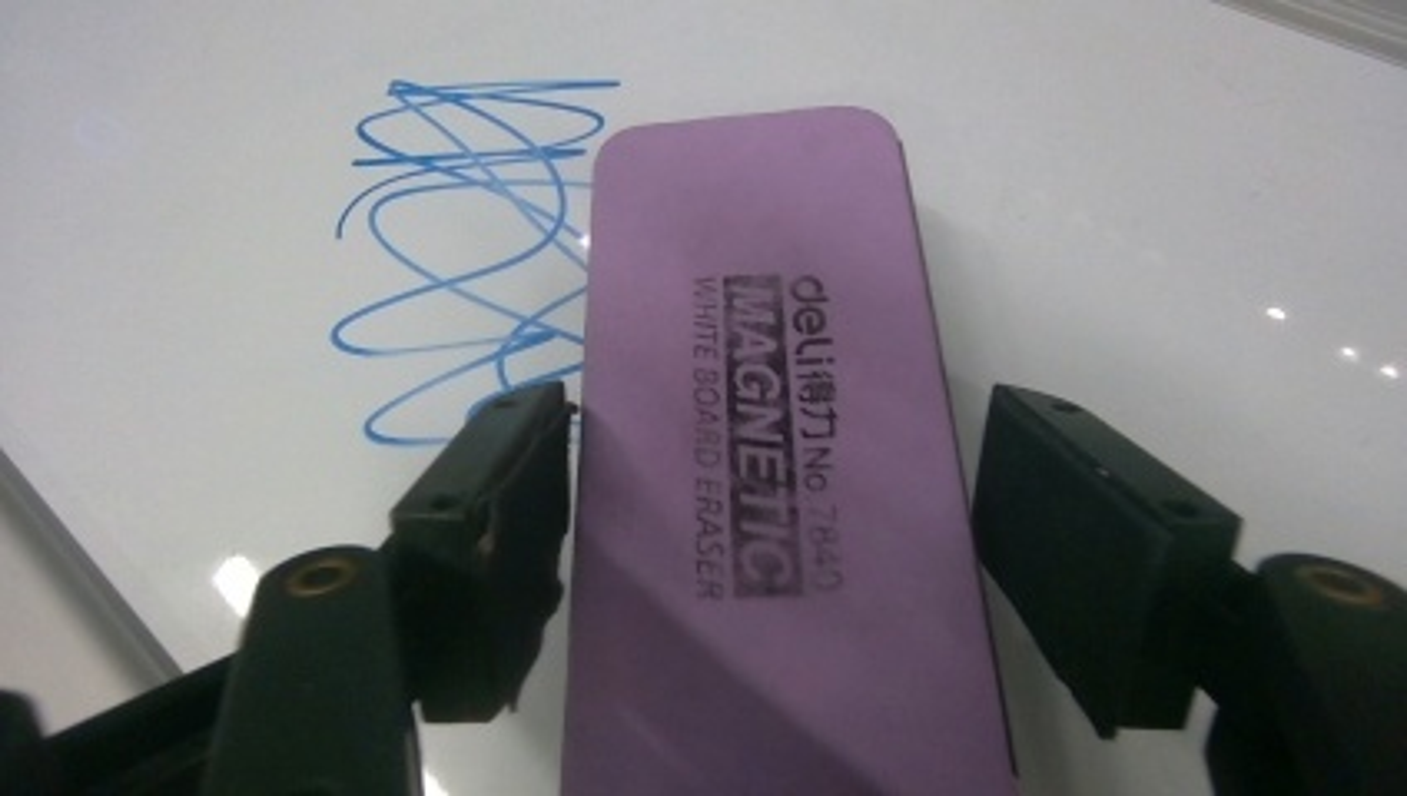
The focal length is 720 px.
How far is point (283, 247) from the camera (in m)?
0.155
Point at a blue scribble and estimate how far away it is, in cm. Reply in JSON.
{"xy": [486, 154], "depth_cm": 16.0}
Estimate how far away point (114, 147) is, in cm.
17.3
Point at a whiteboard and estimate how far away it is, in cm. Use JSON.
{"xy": [260, 300], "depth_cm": 15.0}
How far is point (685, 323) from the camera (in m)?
0.094
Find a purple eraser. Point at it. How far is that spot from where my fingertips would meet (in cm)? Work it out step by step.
Where the fingertips would meet: pixel (759, 439), depth ~ 11.2 cm
Purple eraser: pixel (784, 671), depth ~ 7.7 cm
Ahead = object depth - fingertip depth = 7.7 - 11.2 = -3.5 cm
Right of the fingertips ~ 0.0 cm
Down from the fingertips ~ 2.3 cm
Total distance = sqrt(ahead**2 + right**2 + down**2) = sqrt((-3.5)**2 + 0.0**2 + 2.3**2) = 4.2 cm
